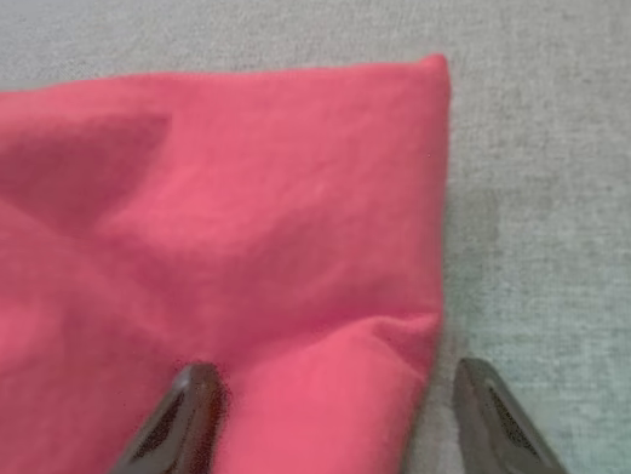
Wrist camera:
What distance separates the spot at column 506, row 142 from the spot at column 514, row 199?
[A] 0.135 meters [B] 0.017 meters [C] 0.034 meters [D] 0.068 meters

[B] 0.017 meters

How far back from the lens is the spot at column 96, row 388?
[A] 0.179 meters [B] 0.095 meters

[B] 0.095 meters

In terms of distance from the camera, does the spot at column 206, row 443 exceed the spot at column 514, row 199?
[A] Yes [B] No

[B] No

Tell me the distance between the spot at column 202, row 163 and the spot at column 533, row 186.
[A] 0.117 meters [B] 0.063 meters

[B] 0.063 meters

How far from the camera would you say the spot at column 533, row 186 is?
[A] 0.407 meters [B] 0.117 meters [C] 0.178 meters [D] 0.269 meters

[B] 0.117 meters

